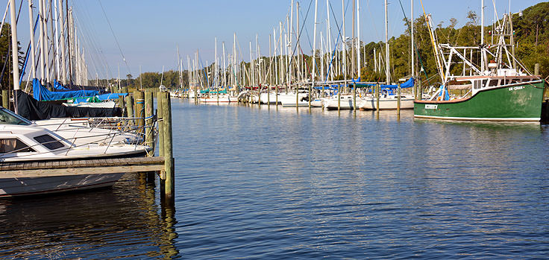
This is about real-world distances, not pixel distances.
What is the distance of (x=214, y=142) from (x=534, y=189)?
20292 millimetres

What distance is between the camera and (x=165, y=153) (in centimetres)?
1520

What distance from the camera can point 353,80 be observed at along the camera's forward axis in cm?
6222

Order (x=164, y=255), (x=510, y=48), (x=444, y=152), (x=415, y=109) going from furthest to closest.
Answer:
1. (x=510, y=48)
2. (x=415, y=109)
3. (x=444, y=152)
4. (x=164, y=255)

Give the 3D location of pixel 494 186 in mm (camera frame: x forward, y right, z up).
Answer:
(18750, 7143, -1843)

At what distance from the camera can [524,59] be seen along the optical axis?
212 ft

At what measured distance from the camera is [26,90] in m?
35.4

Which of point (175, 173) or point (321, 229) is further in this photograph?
point (175, 173)

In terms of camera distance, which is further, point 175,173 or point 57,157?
point 175,173

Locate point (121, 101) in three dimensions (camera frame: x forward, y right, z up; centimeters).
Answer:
(3925, -1038, 193)

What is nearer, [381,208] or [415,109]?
[381,208]

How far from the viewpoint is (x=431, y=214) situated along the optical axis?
1534cm

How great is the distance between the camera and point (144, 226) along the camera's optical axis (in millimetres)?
14766

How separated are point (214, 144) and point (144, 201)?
16.0 metres

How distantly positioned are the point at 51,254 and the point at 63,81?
32.6 meters

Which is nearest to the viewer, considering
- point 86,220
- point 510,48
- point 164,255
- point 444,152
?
point 164,255

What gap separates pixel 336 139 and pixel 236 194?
57.3 feet

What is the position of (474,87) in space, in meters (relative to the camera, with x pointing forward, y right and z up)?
(43.09, 14.91, 3.18)

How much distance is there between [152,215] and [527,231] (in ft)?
31.6

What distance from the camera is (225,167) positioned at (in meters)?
23.8

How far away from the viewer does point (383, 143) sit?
32188mm

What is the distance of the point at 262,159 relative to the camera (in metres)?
26.3

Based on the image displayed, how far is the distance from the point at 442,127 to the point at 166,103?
3032 centimetres
